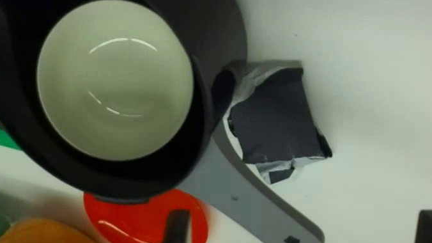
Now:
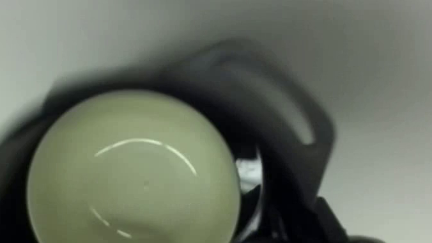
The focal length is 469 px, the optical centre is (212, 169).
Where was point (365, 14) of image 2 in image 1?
out of view
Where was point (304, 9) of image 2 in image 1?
out of view
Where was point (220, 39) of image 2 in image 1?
out of view
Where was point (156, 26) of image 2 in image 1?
out of view
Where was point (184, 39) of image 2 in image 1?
out of view
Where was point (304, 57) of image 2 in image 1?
out of view
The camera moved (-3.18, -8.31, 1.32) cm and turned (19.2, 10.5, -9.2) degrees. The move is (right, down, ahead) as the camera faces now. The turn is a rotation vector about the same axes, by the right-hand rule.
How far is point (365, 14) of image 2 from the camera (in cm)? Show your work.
In image 1: out of view, so can't triangulate
Depth ~ 19.2 cm
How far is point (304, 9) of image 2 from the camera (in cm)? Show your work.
In image 1: out of view, so can't triangulate
Depth ~ 19.6 cm
